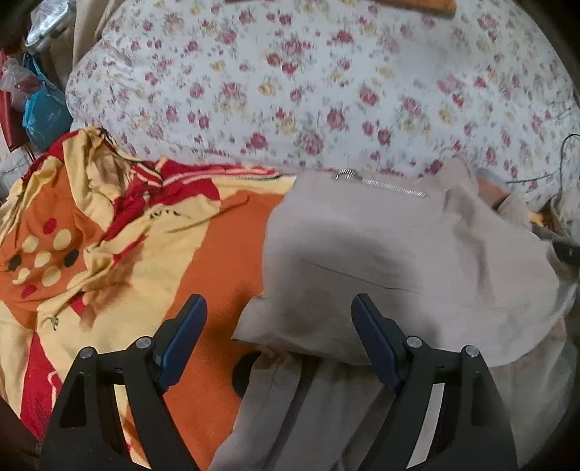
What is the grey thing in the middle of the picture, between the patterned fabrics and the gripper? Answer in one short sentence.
It is a piece of grey cloth that looks like a garment.

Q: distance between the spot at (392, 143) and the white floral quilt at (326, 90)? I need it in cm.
11.3

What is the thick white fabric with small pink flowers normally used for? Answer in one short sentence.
It is normally used as bedding to keep someone warm.

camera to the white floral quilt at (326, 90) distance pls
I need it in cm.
24.8

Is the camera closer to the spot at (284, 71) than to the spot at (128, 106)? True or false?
true

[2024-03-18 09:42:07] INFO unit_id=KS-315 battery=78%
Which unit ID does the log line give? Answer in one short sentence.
The unit ID in the log line is KS-315.

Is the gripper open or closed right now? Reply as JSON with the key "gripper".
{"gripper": "open"}

